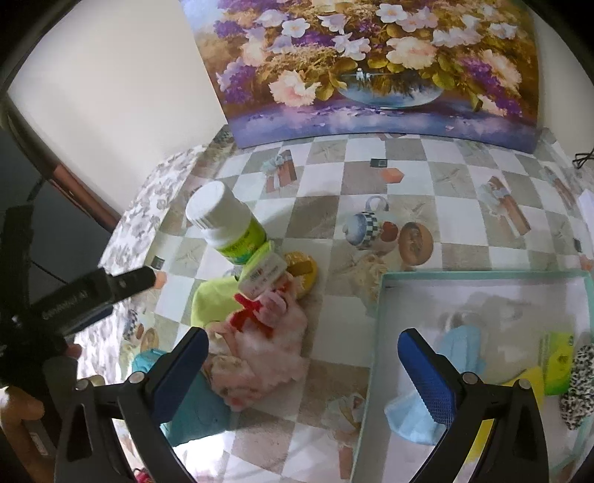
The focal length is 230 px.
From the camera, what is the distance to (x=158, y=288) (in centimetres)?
30.7

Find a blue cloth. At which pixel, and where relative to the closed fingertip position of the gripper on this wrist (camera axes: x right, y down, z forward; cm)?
[460,346], offset (11.2, 2.3, -0.5)

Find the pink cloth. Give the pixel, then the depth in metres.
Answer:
(267, 349), 0.184 metres

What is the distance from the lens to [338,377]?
189 millimetres

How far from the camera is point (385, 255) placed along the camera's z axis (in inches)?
9.01

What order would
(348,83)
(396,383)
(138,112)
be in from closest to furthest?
(396,383) → (348,83) → (138,112)

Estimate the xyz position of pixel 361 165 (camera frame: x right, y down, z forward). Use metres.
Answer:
(0.086, -0.137, 0.296)

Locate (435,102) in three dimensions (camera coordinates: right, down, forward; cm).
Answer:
(20.8, -24.7, 24.3)

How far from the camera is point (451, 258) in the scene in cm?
20.1

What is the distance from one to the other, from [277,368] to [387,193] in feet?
0.764

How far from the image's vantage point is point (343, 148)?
0.326 m

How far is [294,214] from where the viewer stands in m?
0.293

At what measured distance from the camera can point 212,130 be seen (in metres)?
0.487

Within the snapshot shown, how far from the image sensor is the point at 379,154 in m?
0.296

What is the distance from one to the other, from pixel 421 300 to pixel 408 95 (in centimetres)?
30.2

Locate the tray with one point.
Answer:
(380,334)

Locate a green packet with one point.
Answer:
(557, 364)

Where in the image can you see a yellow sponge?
(536, 394)

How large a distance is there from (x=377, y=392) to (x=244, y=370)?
117mm

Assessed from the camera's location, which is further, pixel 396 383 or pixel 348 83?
pixel 348 83

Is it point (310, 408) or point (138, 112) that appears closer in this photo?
point (310, 408)

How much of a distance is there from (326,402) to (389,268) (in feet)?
0.479
